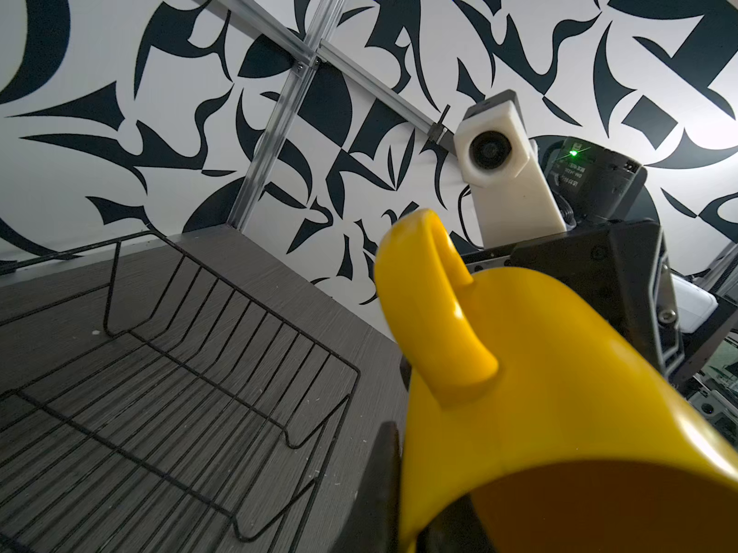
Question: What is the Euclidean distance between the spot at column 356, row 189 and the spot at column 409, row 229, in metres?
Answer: It comes to 0.725 metres.

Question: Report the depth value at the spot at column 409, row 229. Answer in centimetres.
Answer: It's 7.3 centimetres away.

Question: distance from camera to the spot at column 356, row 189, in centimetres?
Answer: Its depth is about 77.0 centimetres.

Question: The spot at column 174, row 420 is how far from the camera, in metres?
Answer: Somewhere near 0.400 metres.

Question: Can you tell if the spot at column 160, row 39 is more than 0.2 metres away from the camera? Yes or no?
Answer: Yes.

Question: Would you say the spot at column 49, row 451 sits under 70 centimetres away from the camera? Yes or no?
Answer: Yes.

